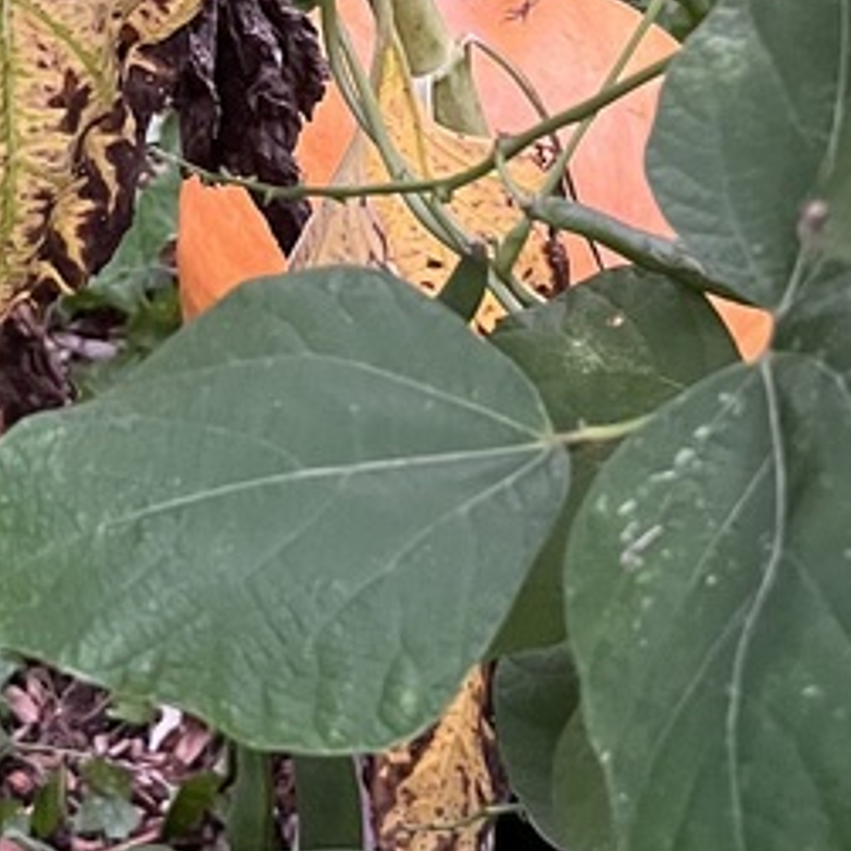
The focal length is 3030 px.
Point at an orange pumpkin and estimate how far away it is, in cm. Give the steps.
Pixel: (554, 83)
Edges: (181, 211), (669, 49)
Span in the image = √((669 − 181)² + (211 − 49)²) = 514 px
Actual span ≈ 28.7 cm
Depth = focal length × actual span ÷ span in the image = 3030 × 28.7 ÷ 514 = 169.2 cm
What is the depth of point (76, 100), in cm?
125.9
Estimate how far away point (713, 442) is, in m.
0.82
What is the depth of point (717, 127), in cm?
86.5
